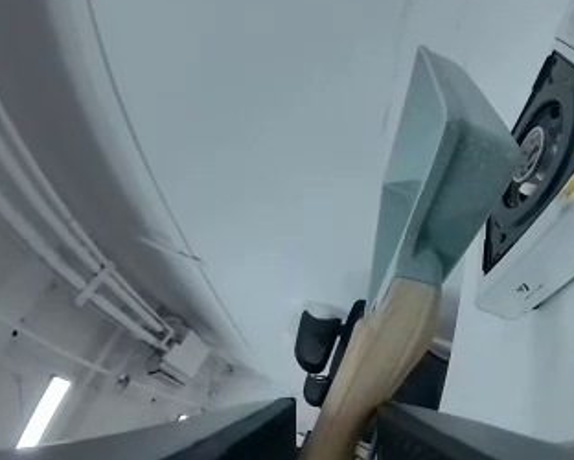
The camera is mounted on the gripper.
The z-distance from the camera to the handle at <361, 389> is 95 millimeters.
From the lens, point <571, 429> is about 115 millimeters away.
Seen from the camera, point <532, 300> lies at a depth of 220 millimeters.
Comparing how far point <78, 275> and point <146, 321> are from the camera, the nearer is point <78, 275>.
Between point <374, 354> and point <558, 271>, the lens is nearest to point <374, 354>.
